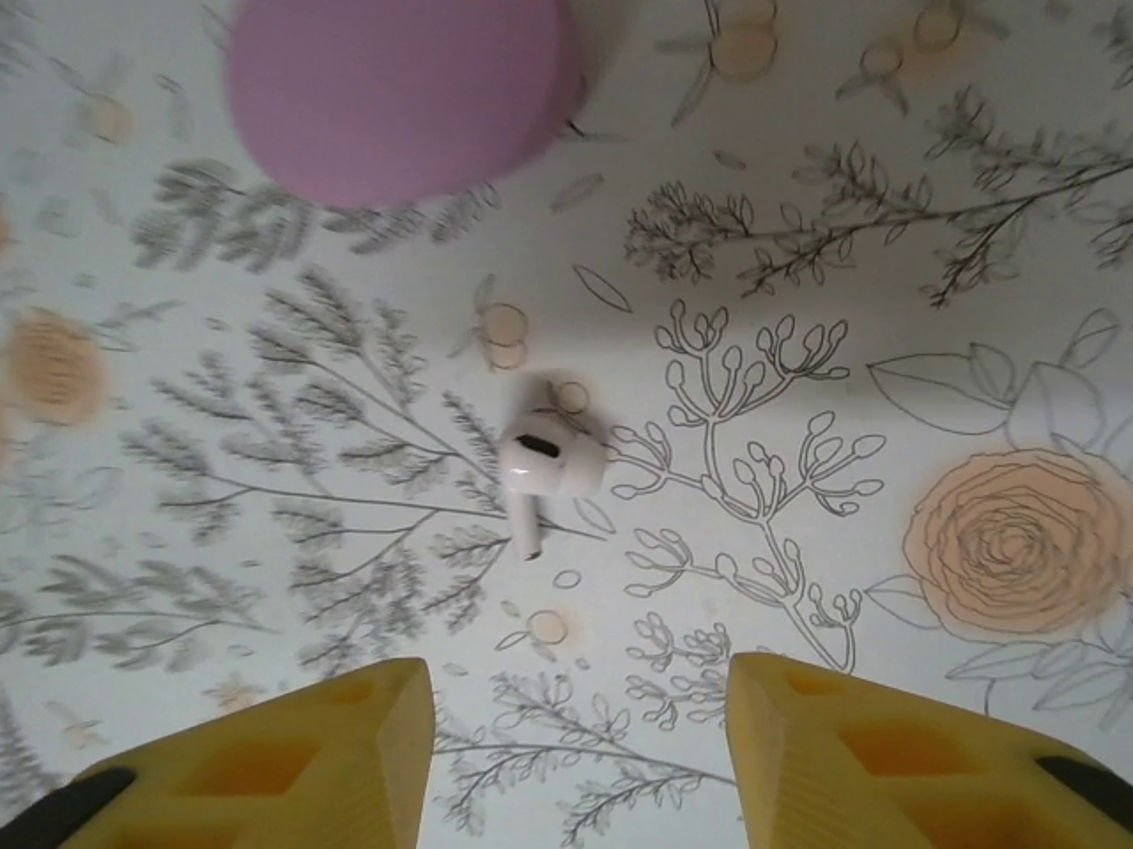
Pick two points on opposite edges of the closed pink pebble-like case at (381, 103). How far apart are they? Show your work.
True size ~ 5.9 cm
Endpoints: (231, 103), (578, 103)
Apparent size = 578 - 231 = 347 px
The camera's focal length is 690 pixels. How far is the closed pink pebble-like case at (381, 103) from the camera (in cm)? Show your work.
Distance = focal length * true size / apparent size = 690 * 5.9 / 347 = 11.7 cm
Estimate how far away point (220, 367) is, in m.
0.160
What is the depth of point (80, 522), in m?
0.183
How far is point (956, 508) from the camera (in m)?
0.131
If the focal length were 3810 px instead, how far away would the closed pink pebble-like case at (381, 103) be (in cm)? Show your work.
Distance = focal length * true size / apparent size = 3810 * 5.9 / 347 = 64.8 cm
